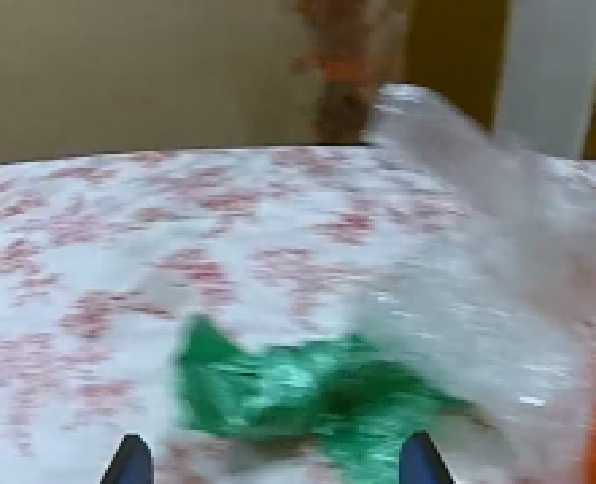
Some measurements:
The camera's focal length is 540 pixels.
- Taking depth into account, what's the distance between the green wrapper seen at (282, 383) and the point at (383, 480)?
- Around 5.1 cm.
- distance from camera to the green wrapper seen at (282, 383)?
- Around 19.2 cm.
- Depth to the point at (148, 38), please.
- Around 74.3 cm.
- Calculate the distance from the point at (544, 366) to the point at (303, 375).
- Around 9.2 cm.
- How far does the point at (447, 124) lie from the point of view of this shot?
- Around 18.5 cm.
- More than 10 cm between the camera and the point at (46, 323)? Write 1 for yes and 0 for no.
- 1
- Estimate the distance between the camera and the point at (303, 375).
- Around 19.6 cm.
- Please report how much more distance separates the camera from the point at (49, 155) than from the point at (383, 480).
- Around 64.0 cm.
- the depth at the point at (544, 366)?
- Around 18.7 cm.
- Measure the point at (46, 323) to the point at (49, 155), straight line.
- Around 65.5 cm.
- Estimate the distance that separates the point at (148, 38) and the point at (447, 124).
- Around 67.3 cm.
